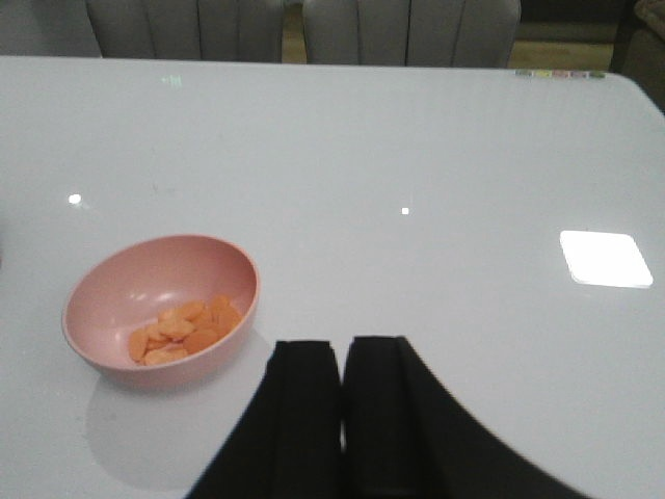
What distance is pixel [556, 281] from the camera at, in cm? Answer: 45.5cm
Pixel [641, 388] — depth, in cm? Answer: 36.9cm
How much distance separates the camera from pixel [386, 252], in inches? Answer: 19.2in
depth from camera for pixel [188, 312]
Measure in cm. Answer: 40.0cm
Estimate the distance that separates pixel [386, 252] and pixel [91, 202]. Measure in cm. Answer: 32.2cm
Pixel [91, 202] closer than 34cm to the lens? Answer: No
